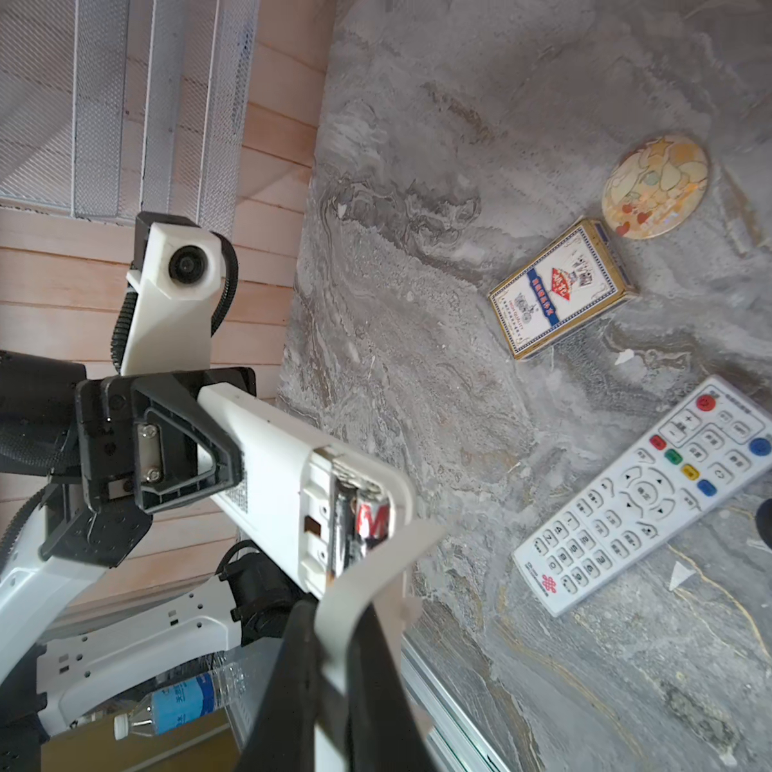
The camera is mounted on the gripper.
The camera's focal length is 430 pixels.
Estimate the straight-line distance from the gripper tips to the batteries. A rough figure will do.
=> 3 cm.
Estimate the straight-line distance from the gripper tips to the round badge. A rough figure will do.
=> 32 cm.
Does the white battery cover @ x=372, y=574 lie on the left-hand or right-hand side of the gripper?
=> Right.
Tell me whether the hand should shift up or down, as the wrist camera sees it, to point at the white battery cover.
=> Up.
